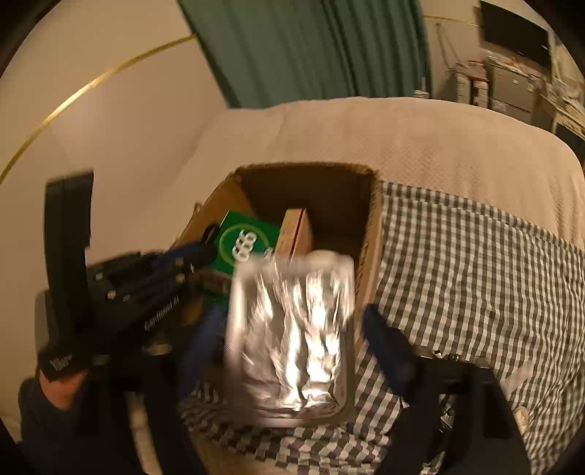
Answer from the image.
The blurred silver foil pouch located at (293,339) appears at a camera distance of four inches.
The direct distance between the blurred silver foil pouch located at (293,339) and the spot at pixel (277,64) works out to sixty inches.
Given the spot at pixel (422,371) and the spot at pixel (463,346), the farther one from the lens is the spot at pixel (463,346).
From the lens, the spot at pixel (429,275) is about eleven inches away.
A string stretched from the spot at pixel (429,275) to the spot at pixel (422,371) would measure ten inches.
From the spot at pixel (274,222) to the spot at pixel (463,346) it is fourteen inches.
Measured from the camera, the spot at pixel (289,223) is twelve inches away.
